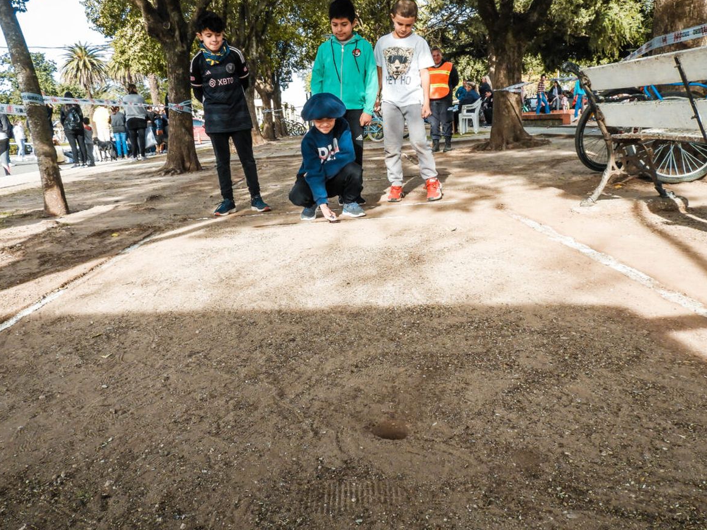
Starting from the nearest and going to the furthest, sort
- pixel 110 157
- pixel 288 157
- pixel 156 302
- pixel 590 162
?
1. pixel 156 302
2. pixel 590 162
3. pixel 288 157
4. pixel 110 157

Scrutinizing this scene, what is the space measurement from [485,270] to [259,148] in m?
17.8

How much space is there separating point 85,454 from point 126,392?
45 cm

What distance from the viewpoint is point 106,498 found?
1791 millimetres

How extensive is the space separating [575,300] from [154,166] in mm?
14011

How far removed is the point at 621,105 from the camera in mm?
4639

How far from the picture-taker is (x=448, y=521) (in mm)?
1597

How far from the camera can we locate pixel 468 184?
23.0ft

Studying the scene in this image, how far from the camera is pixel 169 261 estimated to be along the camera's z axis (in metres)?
4.35

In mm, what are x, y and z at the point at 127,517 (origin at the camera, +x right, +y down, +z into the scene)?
(-689, 768, 1707)

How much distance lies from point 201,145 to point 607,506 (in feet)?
102

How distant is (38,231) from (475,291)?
5.08m

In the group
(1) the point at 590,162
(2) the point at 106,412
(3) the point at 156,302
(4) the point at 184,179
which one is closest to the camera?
(2) the point at 106,412

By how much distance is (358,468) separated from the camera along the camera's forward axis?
72.4 inches

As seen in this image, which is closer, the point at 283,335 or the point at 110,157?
the point at 283,335

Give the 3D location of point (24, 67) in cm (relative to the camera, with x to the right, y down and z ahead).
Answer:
(-391, -235, 650)

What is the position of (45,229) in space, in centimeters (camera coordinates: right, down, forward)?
(-343, -40, 614)

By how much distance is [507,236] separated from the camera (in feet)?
13.9

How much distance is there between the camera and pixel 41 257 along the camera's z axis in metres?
4.92

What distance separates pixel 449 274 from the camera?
3.56 meters

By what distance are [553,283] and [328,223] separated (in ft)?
7.92

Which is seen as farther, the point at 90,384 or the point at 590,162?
the point at 590,162

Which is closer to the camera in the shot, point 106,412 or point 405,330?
point 106,412
